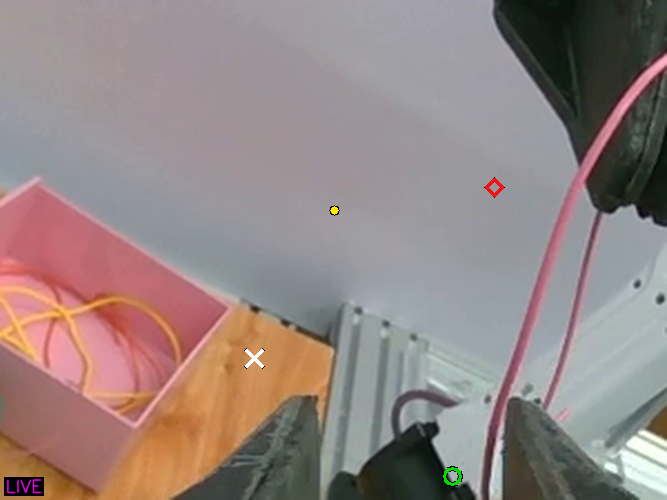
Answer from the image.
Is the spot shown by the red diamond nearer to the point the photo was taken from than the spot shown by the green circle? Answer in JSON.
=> {"result": false}
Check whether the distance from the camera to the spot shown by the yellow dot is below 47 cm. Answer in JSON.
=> {"result": false}
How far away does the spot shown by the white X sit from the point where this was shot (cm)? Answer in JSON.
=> {"result_cm": 79.0}
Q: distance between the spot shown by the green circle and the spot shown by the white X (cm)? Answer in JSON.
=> {"result_cm": 26.2}
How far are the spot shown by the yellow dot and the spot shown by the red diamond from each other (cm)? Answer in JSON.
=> {"result_cm": 14.1}
